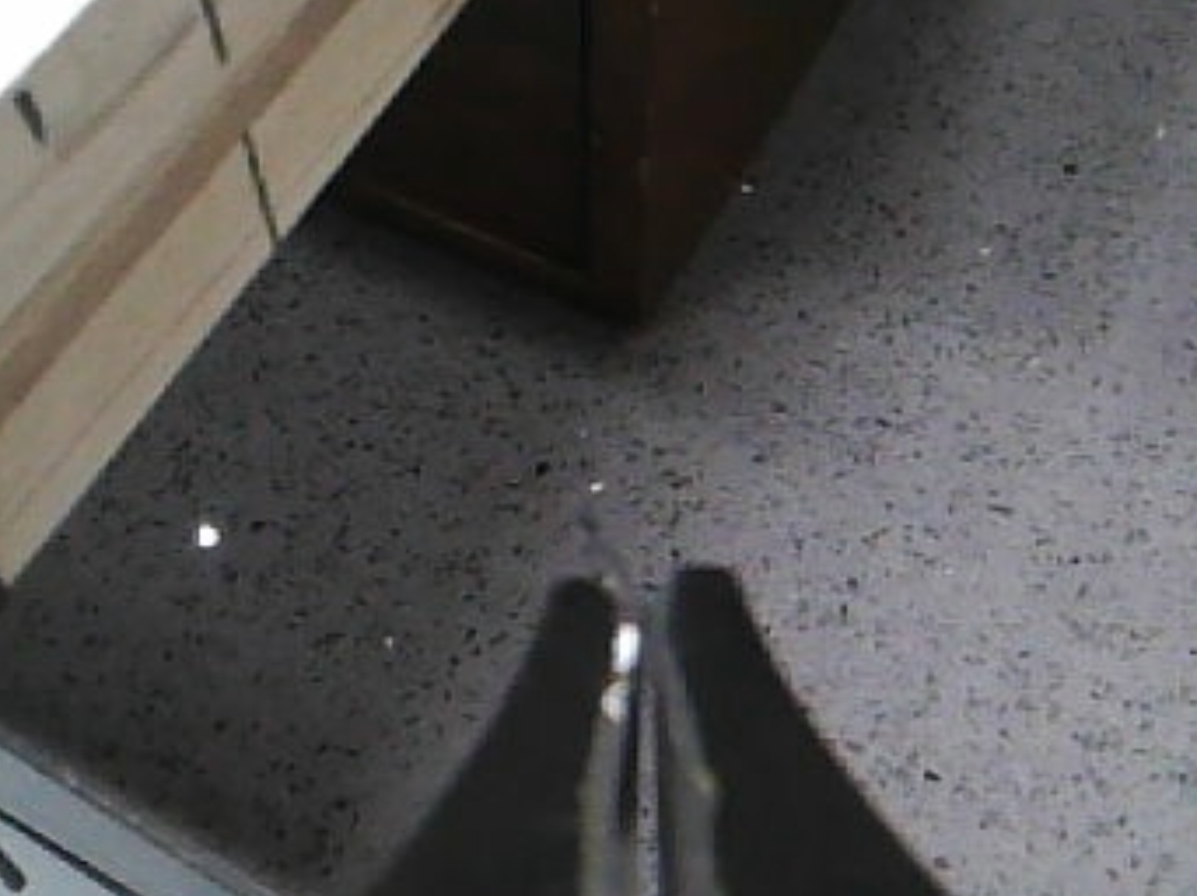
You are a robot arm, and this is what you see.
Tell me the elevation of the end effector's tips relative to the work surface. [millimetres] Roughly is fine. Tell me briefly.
The drop is 174 millimeters.
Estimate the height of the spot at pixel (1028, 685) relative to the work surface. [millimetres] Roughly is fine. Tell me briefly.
It's 0 millimeters up.
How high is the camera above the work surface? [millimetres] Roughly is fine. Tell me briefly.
The camera is at 286 millimeters.
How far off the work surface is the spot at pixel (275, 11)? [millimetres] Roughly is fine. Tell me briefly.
Its height is 143 millimeters.
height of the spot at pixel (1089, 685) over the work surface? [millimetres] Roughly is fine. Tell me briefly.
It's 0 millimeters up.
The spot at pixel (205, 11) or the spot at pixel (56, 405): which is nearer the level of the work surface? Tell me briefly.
The spot at pixel (56, 405) is lower.
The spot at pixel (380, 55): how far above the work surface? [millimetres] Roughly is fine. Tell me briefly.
Its height is 119 millimeters.
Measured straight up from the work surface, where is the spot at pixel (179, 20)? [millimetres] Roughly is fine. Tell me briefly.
It's 154 millimeters up.
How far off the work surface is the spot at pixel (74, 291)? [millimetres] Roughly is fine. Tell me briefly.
Its height is 136 millimeters.
